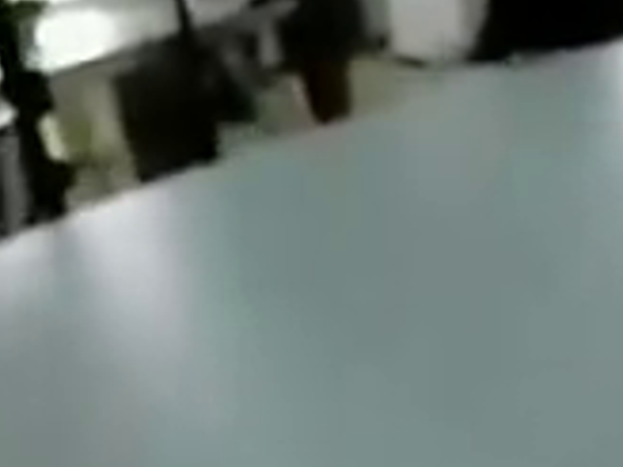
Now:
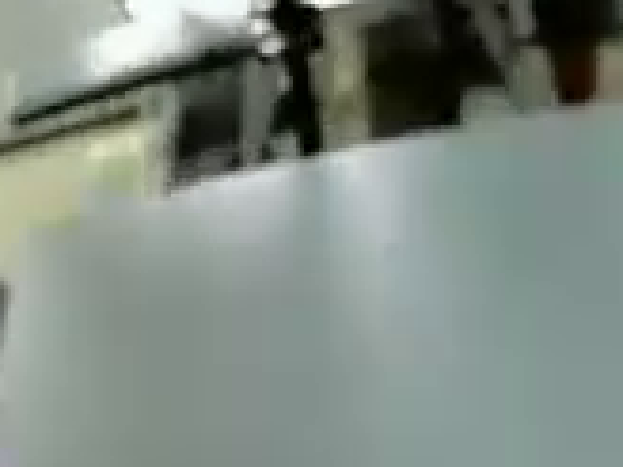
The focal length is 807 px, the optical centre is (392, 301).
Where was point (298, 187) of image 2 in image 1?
[51, 251]
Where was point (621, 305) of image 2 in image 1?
[343, 325]
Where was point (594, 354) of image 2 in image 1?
[317, 379]
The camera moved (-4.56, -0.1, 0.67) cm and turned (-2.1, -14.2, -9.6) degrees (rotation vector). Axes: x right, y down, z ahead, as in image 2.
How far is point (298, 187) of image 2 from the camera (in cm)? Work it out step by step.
Same point in image 1: (51, 251)
Lens distortion: too large to triangulate
Depth ≈ 68.2 cm
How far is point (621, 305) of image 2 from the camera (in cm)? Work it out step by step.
Same point in image 1: (343, 325)
Lens distortion: too large to triangulate
Depth ≈ 45.0 cm
